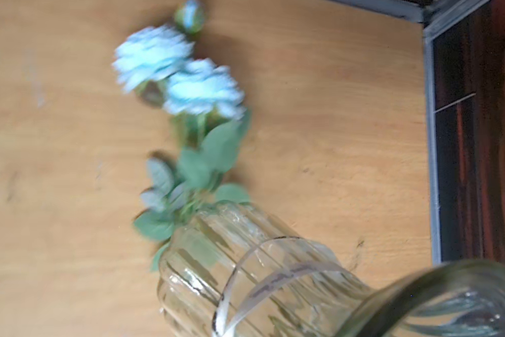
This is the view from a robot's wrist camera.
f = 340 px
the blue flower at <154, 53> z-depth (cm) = 31.3
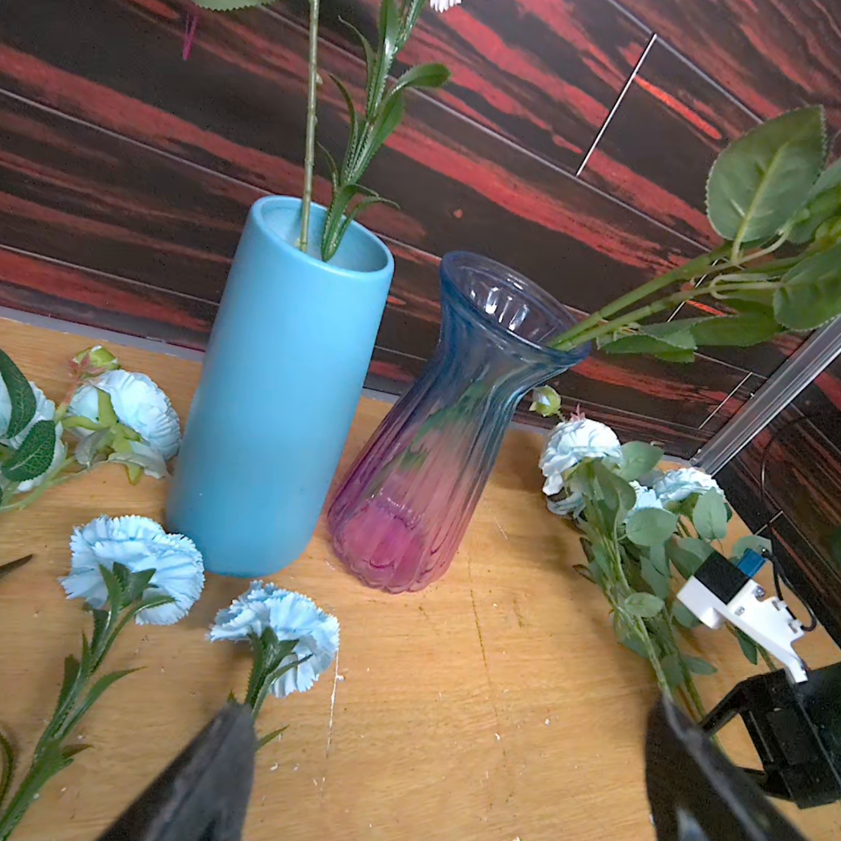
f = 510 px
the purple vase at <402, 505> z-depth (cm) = 34.0
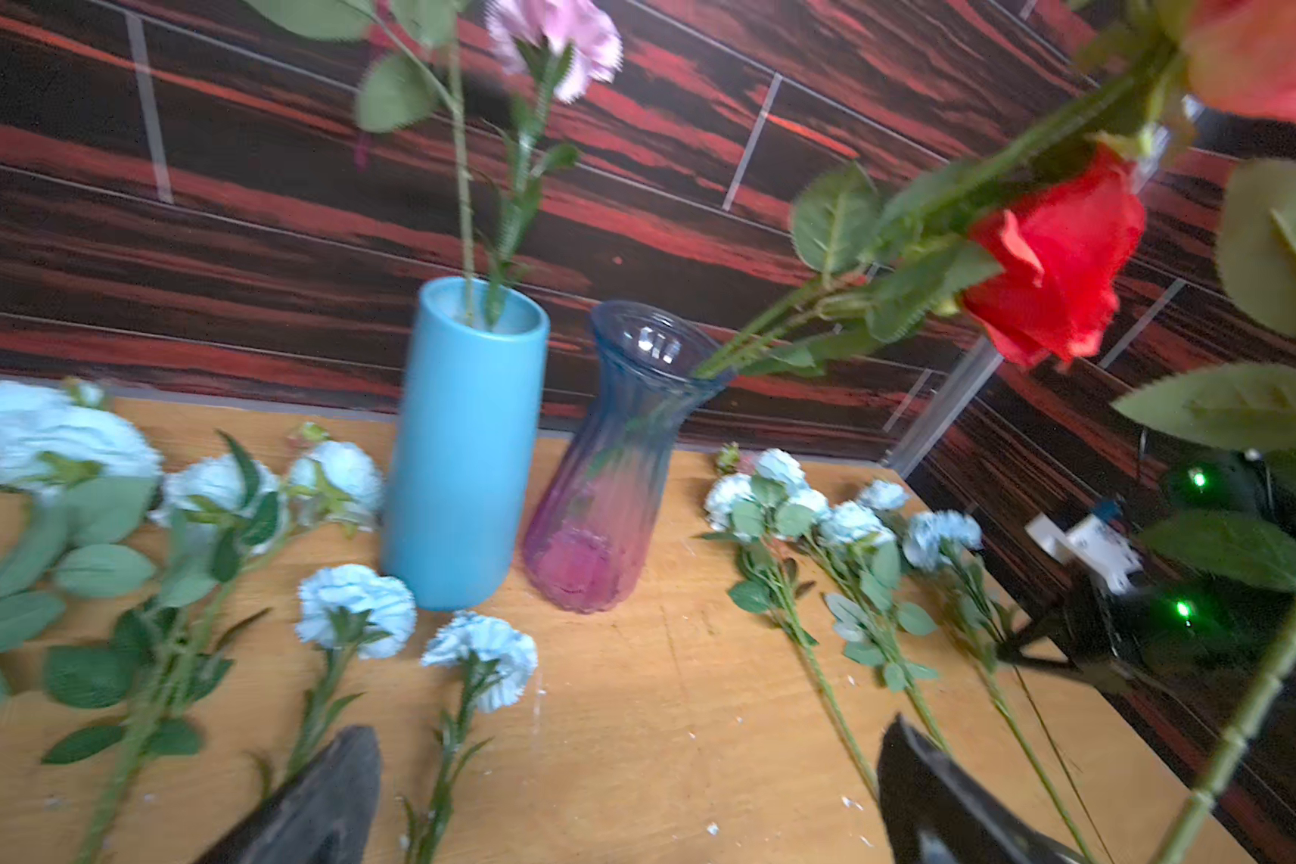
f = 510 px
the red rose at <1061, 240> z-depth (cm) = 17.5
